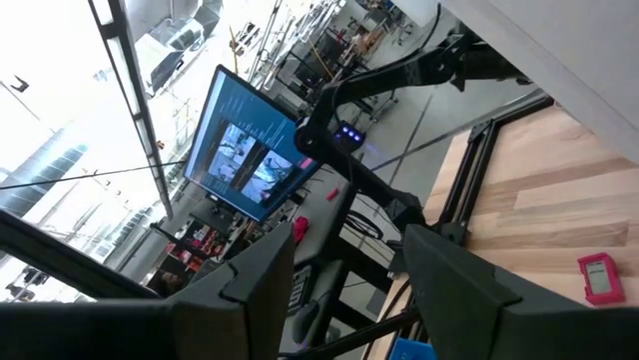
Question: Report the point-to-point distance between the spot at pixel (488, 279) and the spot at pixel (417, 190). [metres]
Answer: Approx. 2.82 m

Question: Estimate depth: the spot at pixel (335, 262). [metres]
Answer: Approx. 1.03 m

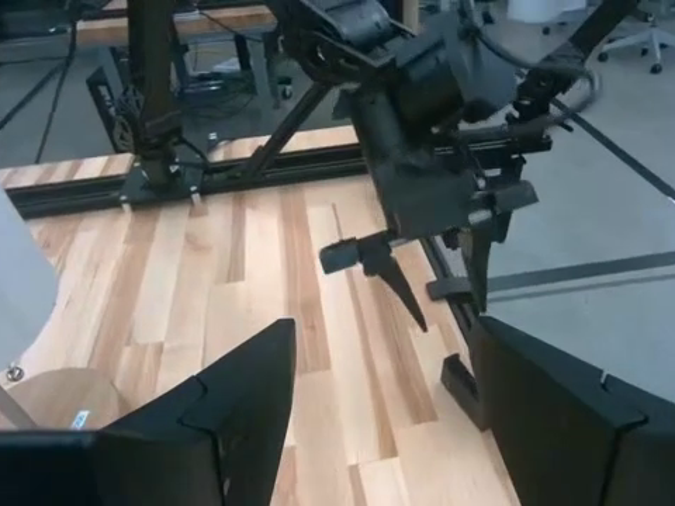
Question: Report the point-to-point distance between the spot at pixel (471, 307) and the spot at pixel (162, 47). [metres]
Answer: Approx. 0.48 m

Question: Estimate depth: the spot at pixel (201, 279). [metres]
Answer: Approx. 0.59 m

